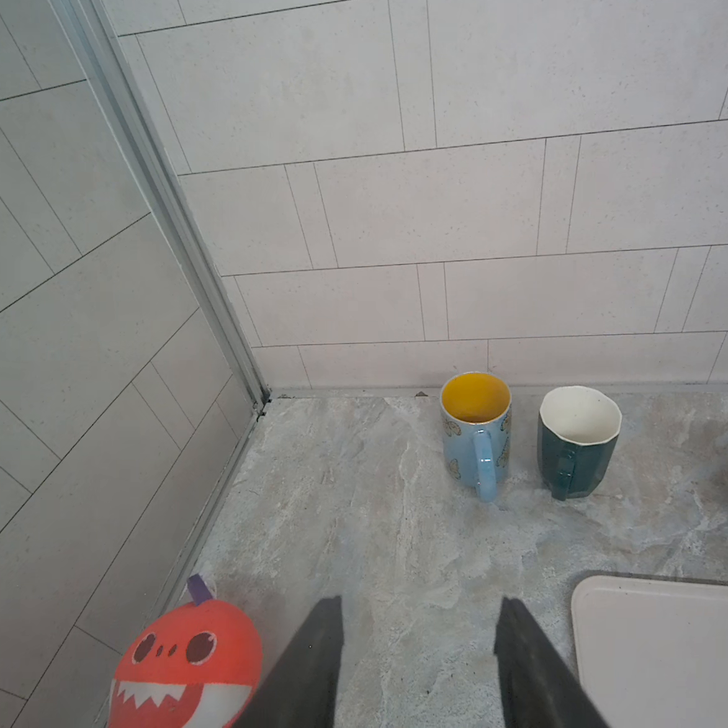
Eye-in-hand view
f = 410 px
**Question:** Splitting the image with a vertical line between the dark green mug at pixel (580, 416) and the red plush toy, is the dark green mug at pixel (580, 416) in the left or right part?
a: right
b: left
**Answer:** a: right

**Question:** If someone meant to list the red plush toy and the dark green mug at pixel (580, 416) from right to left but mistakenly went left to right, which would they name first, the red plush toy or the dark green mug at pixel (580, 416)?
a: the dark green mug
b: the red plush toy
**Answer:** b: the red plush toy

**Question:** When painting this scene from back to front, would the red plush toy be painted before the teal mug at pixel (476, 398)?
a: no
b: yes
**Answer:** a: no

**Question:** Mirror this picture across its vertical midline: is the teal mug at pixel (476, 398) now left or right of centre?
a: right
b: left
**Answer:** b: left

